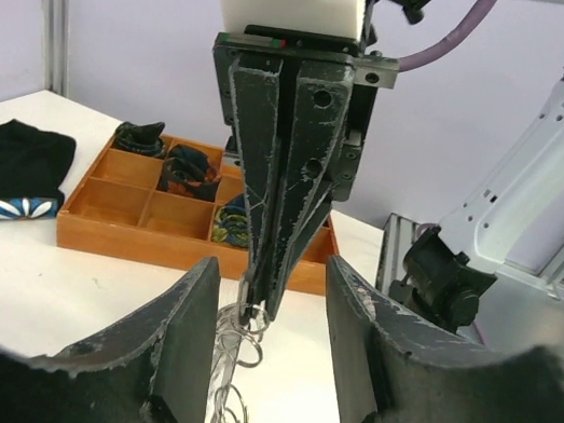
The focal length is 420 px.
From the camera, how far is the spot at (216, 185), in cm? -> 57.3 cm.
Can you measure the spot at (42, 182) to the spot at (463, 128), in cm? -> 62.8 cm.
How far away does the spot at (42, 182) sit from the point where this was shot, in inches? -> 20.7 in.
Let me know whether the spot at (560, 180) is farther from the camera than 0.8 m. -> No.
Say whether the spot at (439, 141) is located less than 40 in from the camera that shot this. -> Yes.
